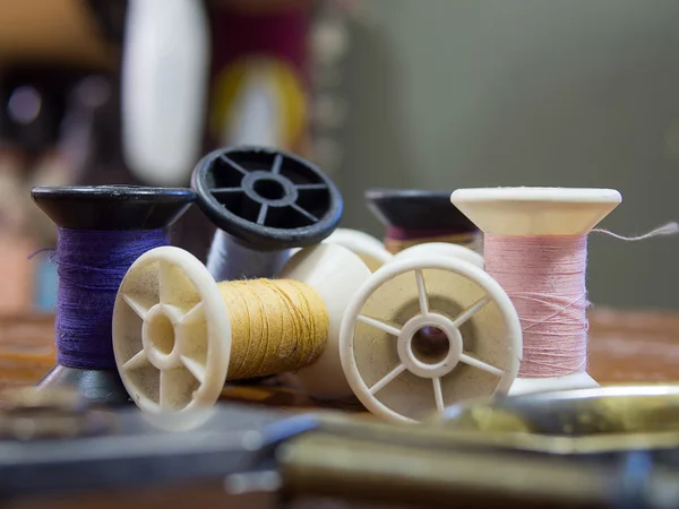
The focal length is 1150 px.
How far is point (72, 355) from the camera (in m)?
0.214
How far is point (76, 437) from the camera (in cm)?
15.1
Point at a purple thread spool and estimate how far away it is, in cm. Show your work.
Pixel: (101, 272)
Edges: (76, 387), (119, 186)
Span in pixels = √((119 − 76)² + (387 − 186)²) = 206 px
True span ≈ 3.8 cm
Distance from the camera = focal length × true span / span in pixels = 1150 × 3.8 / 206 = 21.2 cm
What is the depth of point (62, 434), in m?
0.151
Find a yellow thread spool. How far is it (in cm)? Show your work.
Pixel: (230, 326)
Edges: (114, 344), (347, 305)
Span in pixels = √((347 − 114)² + (344 − 305)²) = 236 px
True span ≈ 4.3 cm
Distance from the camera = focal length × true span / span in pixels = 1150 × 4.3 / 236 = 21.0 cm
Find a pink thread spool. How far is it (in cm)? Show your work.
Pixel: (539, 249)
Edges: (527, 188), (557, 389)
Span in pixels = √((557 − 527)² + (389 − 188)²) = 203 px
True span ≈ 3.7 cm
Distance from the camera = focal length × true span / span in pixels = 1150 × 3.7 / 203 = 21.0 cm
